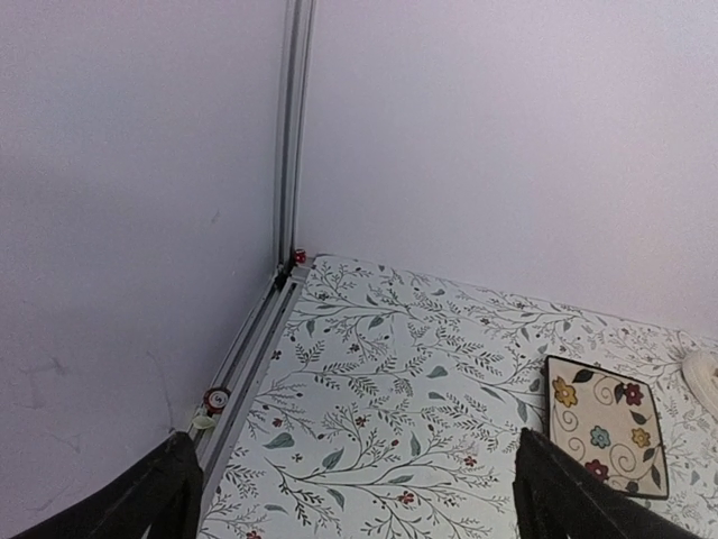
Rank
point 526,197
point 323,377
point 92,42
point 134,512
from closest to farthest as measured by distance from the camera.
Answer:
point 134,512 → point 92,42 → point 323,377 → point 526,197

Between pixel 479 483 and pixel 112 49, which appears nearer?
pixel 112 49

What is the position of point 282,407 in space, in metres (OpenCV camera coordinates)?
(-0.086, 0.168, 0.424)

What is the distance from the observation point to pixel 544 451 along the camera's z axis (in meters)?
0.08

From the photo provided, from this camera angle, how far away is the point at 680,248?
526mm

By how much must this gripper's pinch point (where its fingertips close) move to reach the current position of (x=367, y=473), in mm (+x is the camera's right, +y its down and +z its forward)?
(13, 174, 279)

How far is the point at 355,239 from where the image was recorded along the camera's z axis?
65.1cm

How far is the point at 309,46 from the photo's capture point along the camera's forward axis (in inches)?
18.42

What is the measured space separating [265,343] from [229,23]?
404 mm

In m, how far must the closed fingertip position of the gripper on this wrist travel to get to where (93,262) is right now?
0.23

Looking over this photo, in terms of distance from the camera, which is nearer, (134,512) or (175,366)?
(134,512)

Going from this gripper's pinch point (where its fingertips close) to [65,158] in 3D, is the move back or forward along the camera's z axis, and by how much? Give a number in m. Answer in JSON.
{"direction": "forward", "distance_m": 0.079}

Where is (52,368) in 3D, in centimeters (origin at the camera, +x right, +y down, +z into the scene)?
(-19.8, 6.8, 18.9)

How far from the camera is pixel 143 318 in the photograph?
298 mm

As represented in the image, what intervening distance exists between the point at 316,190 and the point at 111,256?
40.2 cm

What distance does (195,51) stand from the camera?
10.59 inches

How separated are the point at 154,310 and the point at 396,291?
15.49 inches

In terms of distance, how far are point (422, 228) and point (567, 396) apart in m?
0.34

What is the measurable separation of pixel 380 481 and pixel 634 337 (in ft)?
1.85

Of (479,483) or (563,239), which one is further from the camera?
(563,239)

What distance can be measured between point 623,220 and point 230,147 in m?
0.60

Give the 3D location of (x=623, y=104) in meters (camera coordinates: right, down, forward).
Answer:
(0.386, -0.229, 0.426)

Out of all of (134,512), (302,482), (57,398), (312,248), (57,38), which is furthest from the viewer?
(312,248)

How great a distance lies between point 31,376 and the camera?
170mm

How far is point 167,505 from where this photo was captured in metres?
0.08

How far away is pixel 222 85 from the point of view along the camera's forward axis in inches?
13.20

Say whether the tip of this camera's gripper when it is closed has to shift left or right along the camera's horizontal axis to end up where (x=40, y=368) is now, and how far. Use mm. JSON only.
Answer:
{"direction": "left", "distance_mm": 199}
